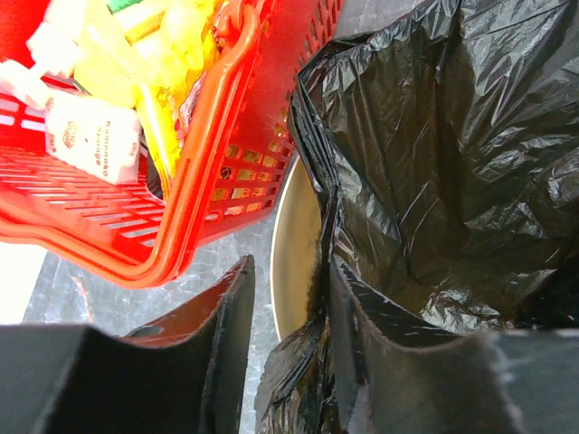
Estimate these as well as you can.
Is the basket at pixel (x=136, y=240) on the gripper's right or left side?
The basket at pixel (x=136, y=240)? left.
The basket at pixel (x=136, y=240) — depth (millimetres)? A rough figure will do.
That's 223 millimeters.
